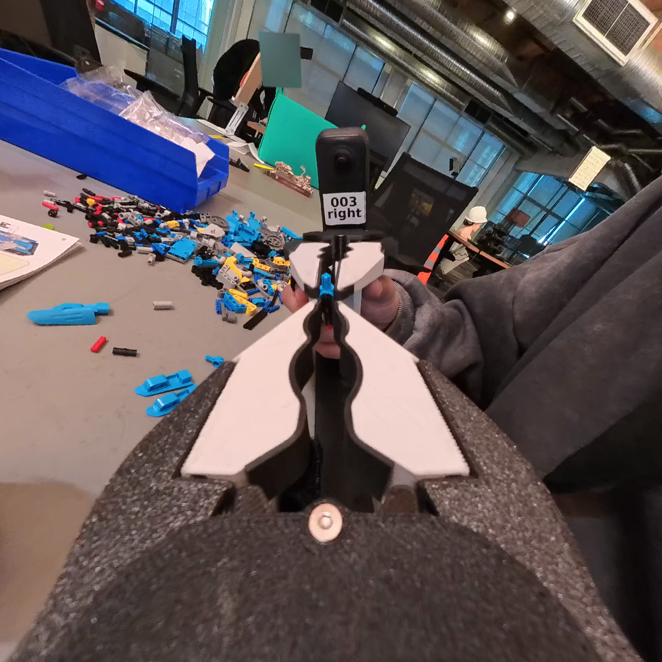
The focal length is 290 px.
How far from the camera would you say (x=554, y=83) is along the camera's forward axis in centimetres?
406.9

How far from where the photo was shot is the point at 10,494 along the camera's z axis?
0.14 metres

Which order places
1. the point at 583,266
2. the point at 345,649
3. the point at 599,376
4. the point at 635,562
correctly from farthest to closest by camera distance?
1. the point at 583,266
2. the point at 599,376
3. the point at 635,562
4. the point at 345,649

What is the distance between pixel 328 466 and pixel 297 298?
13.0 cm

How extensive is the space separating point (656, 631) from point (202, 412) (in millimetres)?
241

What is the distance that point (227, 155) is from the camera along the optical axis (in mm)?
605

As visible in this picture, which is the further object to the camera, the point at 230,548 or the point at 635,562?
the point at 635,562

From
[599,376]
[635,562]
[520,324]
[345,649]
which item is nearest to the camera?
[345,649]

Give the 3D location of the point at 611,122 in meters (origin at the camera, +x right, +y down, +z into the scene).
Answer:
(3.851, -2.882, 4.077)

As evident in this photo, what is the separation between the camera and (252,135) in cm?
278.7

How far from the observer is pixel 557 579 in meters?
0.05

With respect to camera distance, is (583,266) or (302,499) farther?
(583,266)

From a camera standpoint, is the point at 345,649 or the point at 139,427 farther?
the point at 139,427

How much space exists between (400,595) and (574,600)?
28 mm

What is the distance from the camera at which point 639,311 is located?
0.21 meters

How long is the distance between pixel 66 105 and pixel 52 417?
1.480ft

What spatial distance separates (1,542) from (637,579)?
0.32 meters

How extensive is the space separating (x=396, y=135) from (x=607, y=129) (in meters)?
2.92

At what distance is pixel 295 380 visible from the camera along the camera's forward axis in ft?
0.29

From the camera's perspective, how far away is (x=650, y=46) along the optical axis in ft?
8.85

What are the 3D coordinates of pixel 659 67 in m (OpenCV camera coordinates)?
(3.036, -2.439, 2.740)

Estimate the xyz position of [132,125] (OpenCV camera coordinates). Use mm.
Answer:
(-274, -284, 405)

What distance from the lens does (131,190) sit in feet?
1.51
